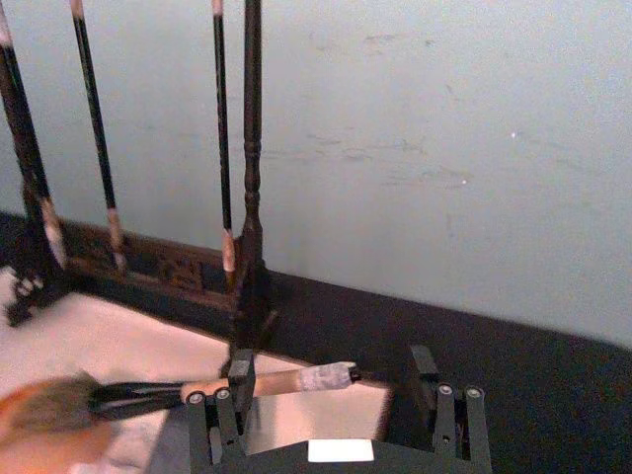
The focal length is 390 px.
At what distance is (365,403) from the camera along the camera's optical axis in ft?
1.072

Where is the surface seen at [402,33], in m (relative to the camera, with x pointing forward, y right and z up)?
(0.371, 0.085, 0.197)

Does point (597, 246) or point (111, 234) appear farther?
point (597, 246)

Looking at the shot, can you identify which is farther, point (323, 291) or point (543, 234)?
point (323, 291)

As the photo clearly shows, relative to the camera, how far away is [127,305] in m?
0.445

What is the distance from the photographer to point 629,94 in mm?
331

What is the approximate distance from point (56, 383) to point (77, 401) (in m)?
0.030

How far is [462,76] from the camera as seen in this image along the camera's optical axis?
369mm

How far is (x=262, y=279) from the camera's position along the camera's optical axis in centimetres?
35.3

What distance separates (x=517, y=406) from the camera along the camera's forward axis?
0.334m

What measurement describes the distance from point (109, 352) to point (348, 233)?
0.287m

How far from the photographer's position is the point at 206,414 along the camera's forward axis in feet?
0.427

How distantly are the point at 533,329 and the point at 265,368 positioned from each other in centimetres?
29.7

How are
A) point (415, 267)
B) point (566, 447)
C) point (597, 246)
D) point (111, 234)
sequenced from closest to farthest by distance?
point (566, 447) < point (111, 234) < point (597, 246) < point (415, 267)

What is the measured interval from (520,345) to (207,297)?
1.063 ft

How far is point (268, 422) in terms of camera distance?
0.309 meters

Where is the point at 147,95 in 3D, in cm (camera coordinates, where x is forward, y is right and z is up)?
(49.5, -21.3, 18.2)

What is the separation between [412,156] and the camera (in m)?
0.415

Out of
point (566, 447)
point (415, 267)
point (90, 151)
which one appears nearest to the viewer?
point (566, 447)

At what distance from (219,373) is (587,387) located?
33.8cm

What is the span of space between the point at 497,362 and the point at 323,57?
1.168ft

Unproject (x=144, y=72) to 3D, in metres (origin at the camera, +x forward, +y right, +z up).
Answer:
(0.483, -0.212, 0.206)

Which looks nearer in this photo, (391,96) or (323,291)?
(391,96)
